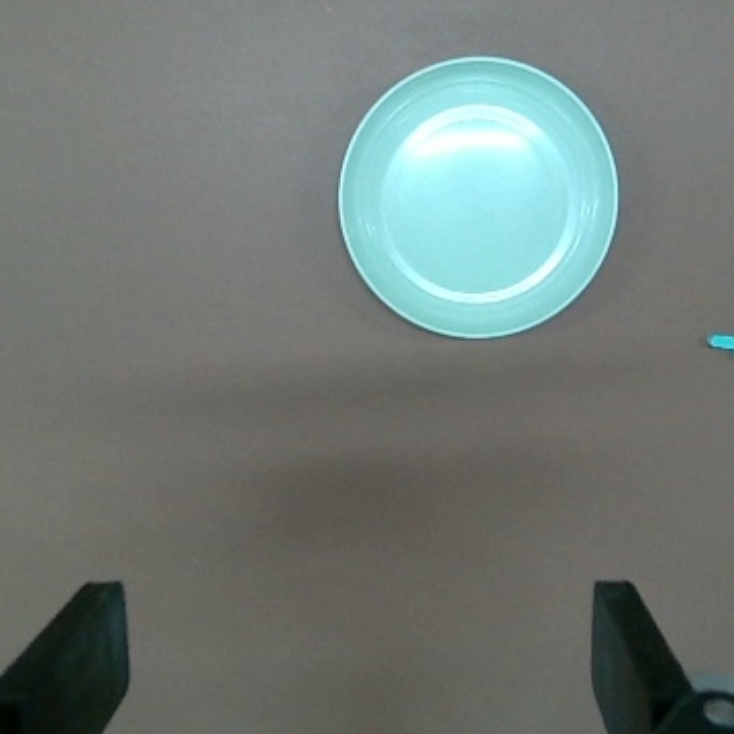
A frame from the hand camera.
how far ahead along the gripper direction is the green plate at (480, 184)
[centimetres] Just the number.
Answer: 42.2
In the gripper's own coordinates, how far up or down is the green plate from its approach axis? [centimetres] Just the number. Positive means down.
Answer: -11.0
Would you need to slide right to line up with the green plate? Write 1 for yes and 0 for no.
Answer: 1
